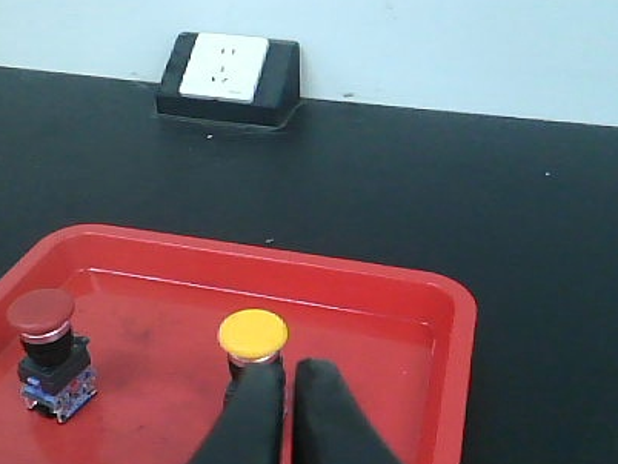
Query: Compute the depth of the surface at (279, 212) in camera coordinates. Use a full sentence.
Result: The distance between the lens and the surface at (279, 212) is 686 millimeters.
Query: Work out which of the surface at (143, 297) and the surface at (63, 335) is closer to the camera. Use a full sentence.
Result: Comparing the surface at (143, 297) with the surface at (63, 335), the nearer to the camera is the surface at (63, 335).
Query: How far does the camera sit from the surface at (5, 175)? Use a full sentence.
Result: Looking through the camera, the surface at (5, 175) is about 747 millimeters away.
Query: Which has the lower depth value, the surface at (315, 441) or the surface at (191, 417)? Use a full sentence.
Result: For the surface at (315, 441) versus the surface at (191, 417), closer to the camera is the surface at (315, 441).
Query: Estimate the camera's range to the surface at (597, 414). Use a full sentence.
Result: The surface at (597, 414) has a depth from the camera of 480 millimeters.
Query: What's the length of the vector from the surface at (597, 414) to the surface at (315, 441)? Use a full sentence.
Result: The Euclidean distance from the surface at (597, 414) to the surface at (315, 441) measures 436 millimeters.
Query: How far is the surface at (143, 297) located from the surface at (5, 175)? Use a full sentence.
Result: In the real scene, the surface at (143, 297) and the surface at (5, 175) are separated by 267 millimeters, point to point.
